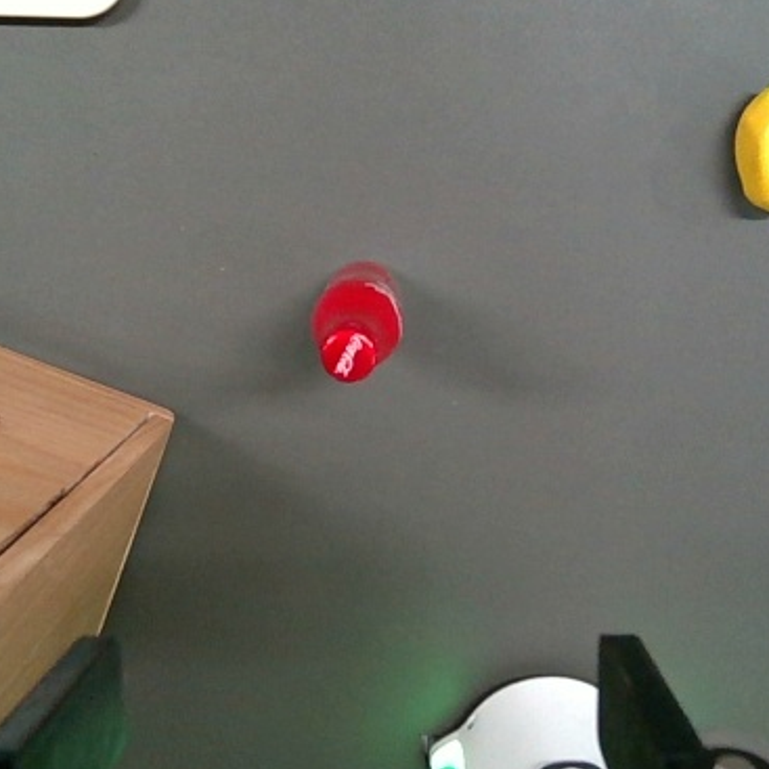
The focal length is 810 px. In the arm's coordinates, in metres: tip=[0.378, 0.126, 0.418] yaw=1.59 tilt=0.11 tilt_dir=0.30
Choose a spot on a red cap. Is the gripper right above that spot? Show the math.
Red cap: at (350, 361)
Where the gripper would land: (368, 367)
Gap right in the picture ≈ -0.008 m
Gap up in the picture ≈ 0.004 m
Picture right, in the arm's axes = (cos(yaw), sin(yaw)) = (cos(1.59), sin(1.59)) = (-0.019, 1.000)
Picture up, in the arm's axes = (-sin(yaw), cos(yaw)) = (-1.000, -0.019)
Move = gap right × picture right + gap up × picture up = -0.008 × (-0.019, 1.000) + 0.004 × (-1.000, -0.019) = (-0.004, -0.008) m
New position = tip + move = (0.378, 0.126) + (-0.004, -0.008) = (0.374, 0.118) m
Length of the move = √((-0.004)² + (-0.008)²) = 0.009 m
Lined up (within 0.02 m)? 0.009 < 0.02, so yes
